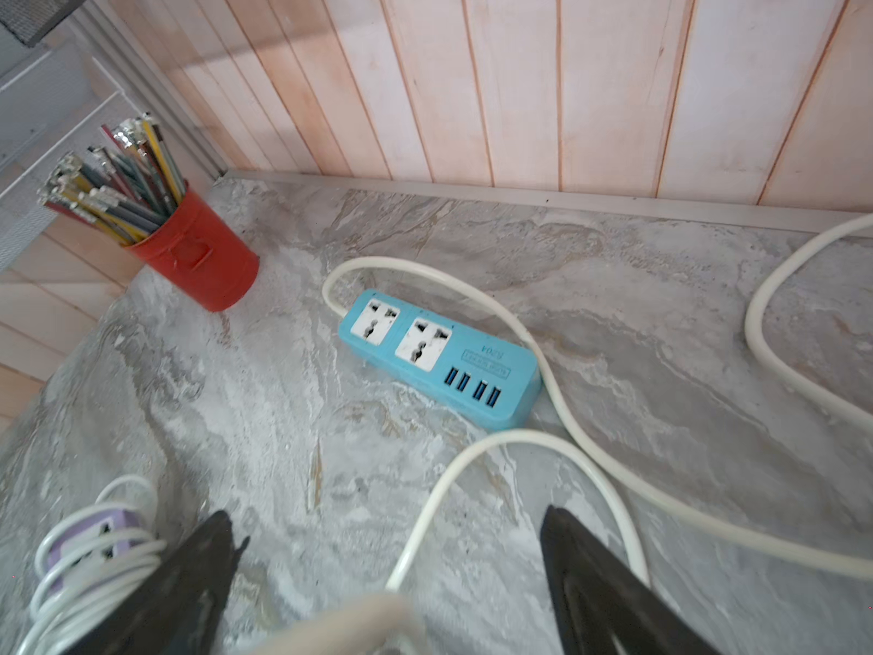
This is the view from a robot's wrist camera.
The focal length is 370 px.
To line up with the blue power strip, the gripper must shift right.
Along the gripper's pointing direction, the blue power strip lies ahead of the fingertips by 153 mm.
